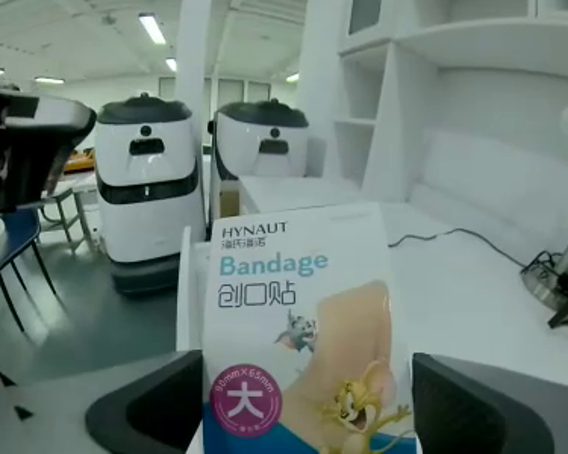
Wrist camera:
Can you tell how far pixel (474, 205) is from the camera (cm)? No need to be exact.
Answer: 54cm.
Checking: how far is the packet at (305, 356) from my camera right now (cm)? No need to be exact.
Answer: I'd estimate 8cm.
What is the distance between the camera and pixel (291, 55) (cm)? No need to be exact.
Answer: 401cm.
Figure out whether pixel (123, 310) or pixel (280, 424) is nearer the camera.
Answer: pixel (280, 424)
